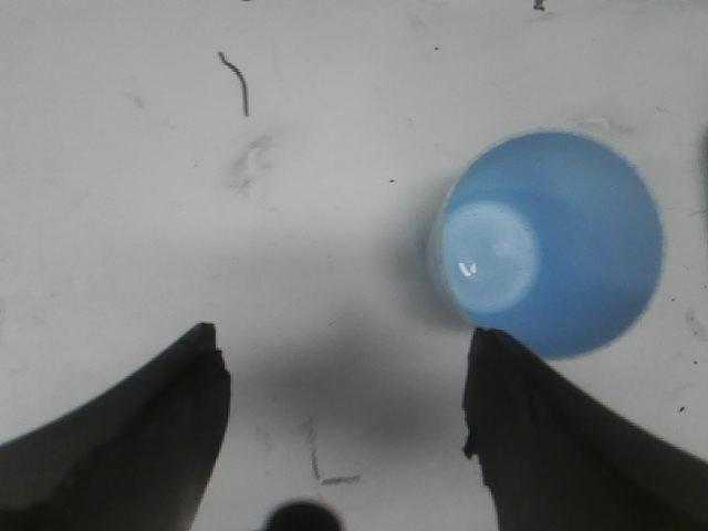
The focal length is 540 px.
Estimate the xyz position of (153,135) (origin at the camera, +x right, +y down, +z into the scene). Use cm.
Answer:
(-9.7, -5.1, 26.3)

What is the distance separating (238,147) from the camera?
26.4 cm

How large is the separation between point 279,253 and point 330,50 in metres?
0.105

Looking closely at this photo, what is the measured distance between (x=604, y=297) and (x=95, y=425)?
184 millimetres

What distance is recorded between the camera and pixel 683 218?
10.60 inches

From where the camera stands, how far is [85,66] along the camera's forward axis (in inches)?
10.46

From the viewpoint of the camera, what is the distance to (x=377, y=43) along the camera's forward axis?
0.274 meters

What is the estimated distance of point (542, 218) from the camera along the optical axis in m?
0.243

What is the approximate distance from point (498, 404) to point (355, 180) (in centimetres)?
17.5

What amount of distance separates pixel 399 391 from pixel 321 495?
5.8cm

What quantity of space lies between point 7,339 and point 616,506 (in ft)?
0.857

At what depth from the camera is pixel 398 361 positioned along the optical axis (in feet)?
0.835

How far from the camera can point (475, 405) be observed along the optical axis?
0.114 m

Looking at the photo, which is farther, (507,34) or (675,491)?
(507,34)

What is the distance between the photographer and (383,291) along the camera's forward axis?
0.847 ft

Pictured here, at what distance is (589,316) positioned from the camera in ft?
0.684

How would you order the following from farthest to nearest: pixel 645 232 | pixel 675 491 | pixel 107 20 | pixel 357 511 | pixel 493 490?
pixel 107 20 → pixel 357 511 → pixel 645 232 → pixel 493 490 → pixel 675 491

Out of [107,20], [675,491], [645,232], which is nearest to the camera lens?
[675,491]

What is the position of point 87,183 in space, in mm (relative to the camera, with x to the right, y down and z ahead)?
(-126, -27, 258)

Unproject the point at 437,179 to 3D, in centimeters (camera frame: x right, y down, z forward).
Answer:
(4.1, -3.0, 26.6)

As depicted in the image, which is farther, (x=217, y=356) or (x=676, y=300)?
(x=676, y=300)

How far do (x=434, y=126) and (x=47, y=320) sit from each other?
8.00 inches

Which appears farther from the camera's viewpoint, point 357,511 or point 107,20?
point 107,20
